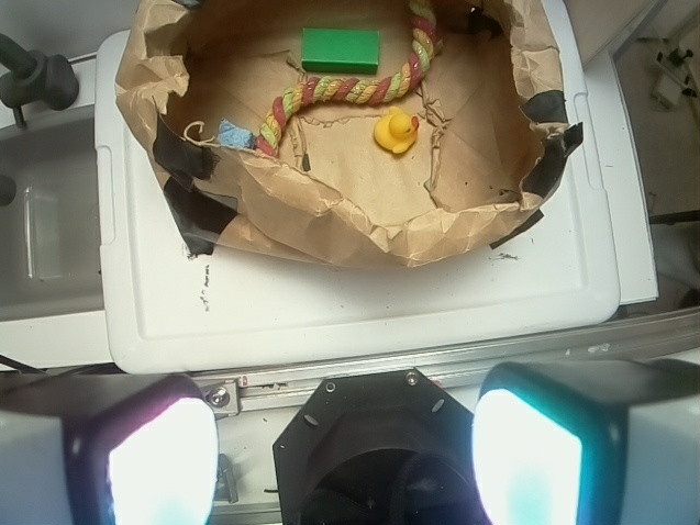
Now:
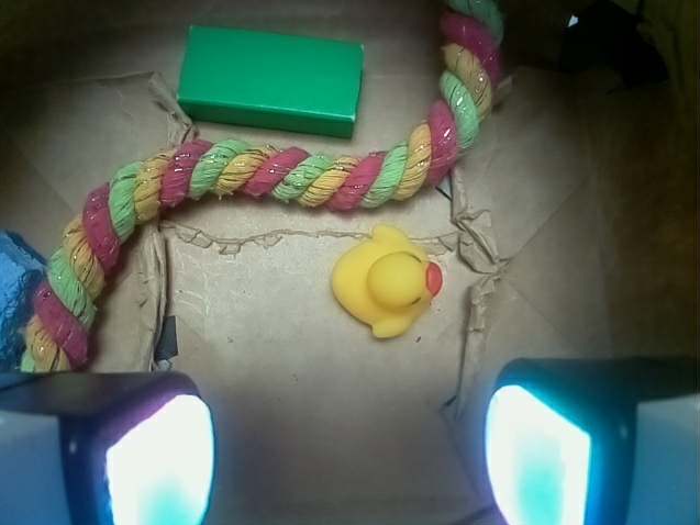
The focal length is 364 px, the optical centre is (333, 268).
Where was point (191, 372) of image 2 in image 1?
[318, 176]
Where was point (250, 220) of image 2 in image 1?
[334, 112]
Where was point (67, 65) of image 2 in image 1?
[240, 48]
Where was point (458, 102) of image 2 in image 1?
[419, 52]
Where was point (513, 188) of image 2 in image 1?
[450, 89]
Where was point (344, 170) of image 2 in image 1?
[375, 85]
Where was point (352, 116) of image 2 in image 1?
[376, 63]
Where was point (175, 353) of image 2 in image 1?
[309, 168]
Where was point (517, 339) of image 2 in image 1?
[455, 153]
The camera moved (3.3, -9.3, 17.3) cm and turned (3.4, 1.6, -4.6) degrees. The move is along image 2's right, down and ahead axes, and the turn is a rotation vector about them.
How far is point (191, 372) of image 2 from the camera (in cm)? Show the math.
Match in image 1: (318, 176)
Lens distortion: small
Corrected for the turn = (318, 176) rotated by (-3.4, -1.6, 4.6) degrees = (315, 197)
Disparity in y = 197 - 372 = -175 px
Pixels from centre = 197 - 268 = -71 px
Depth = (focal length * move down - pixels from centre * move ahead) / disparity = (364 * (-9.3) - (-71) * 17.3) / (-175) = (-3385.2 - (-1228.3)) / (-175) = -2156.9 / (-175) = 12.3 cm
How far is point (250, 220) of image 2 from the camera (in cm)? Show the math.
Match in image 1: (334, 112)
Lens distortion: small
Corrected for the turn = (334, 112) rotated by (-3.4, -1.6, 4.6) degrees = (335, 137)
Disparity in x = 335 - 250 = 85 px
Pixels from centre = 335 - 333 = 2 px
Depth = (focal length * move right - pixels from centre * move ahead) / disparity = (364 * 3.3 - 2 * 17.3) / 85 = (1201.2 - 34.6) / 85 = 1166.6 / 85 = 13.7 cm
